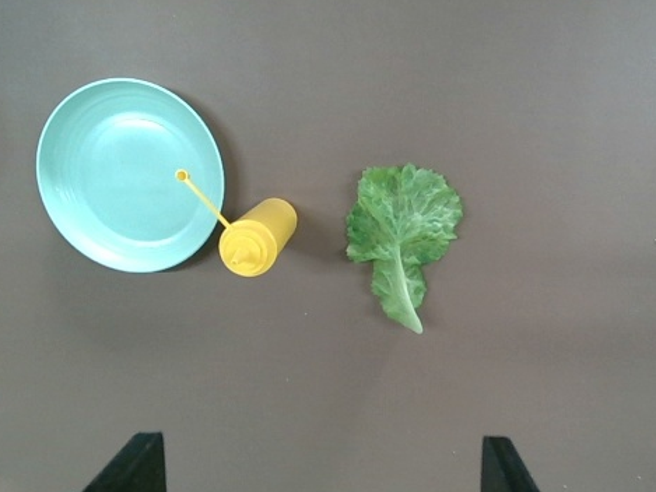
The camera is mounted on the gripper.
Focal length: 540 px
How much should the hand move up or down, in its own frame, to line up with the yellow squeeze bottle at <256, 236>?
The gripper should go 4.1 centimetres up.
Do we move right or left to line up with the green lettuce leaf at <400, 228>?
Right, no doubt.
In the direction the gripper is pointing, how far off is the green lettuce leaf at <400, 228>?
39.5 centimetres in the pointing direction.
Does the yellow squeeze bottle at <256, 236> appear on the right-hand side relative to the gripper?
no
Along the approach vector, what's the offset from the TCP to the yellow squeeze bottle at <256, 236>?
Roughly 27.4 centimetres ahead of the tips.
